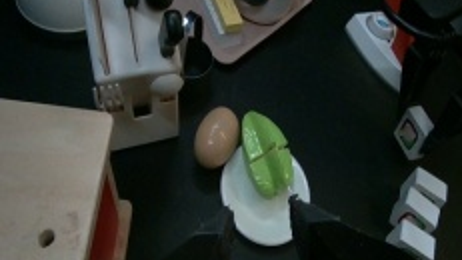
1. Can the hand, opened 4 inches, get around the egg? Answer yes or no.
yes
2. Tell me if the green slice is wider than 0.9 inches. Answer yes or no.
yes
